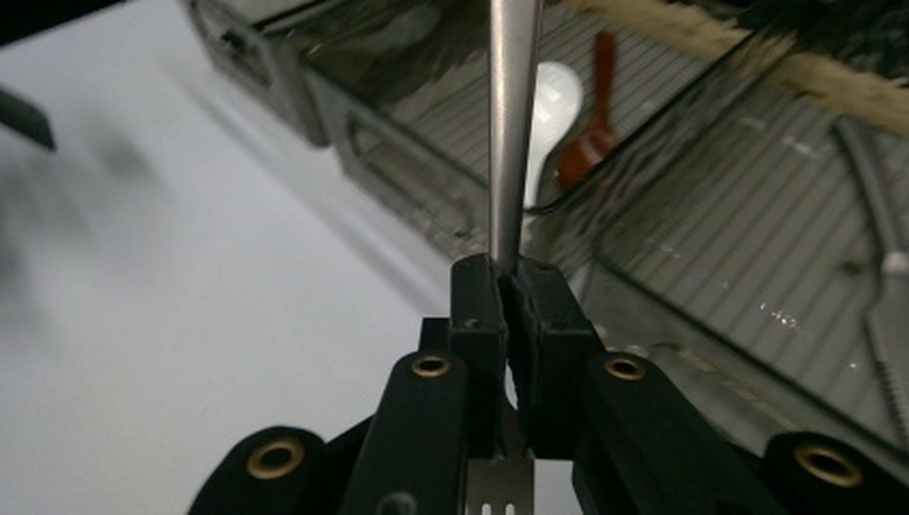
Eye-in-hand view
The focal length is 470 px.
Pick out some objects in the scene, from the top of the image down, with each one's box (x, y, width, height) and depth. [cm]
- clear plastic bin: [307, 0, 400, 258], 30.6 cm
- clear plastic bin: [182, 0, 159, 146], 24.9 cm
- brown wooden spoon: [557, 32, 63, 159], 25.5 cm
- white spoon: [523, 62, 60, 146], 28.1 cm
- clear plastic bin: [583, 88, 326, 371], 23.1 cm
- gray knife: [834, 118, 75, 328], 20.6 cm

